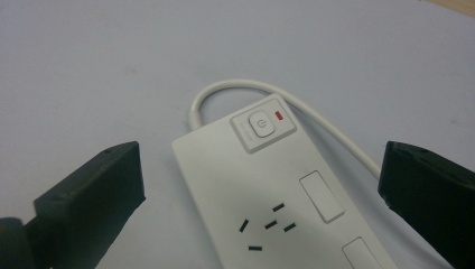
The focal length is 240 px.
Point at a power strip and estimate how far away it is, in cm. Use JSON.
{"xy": [283, 221], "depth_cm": 14.2}
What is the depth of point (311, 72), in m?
0.211
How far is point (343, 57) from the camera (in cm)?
21.7
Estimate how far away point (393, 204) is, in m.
0.085
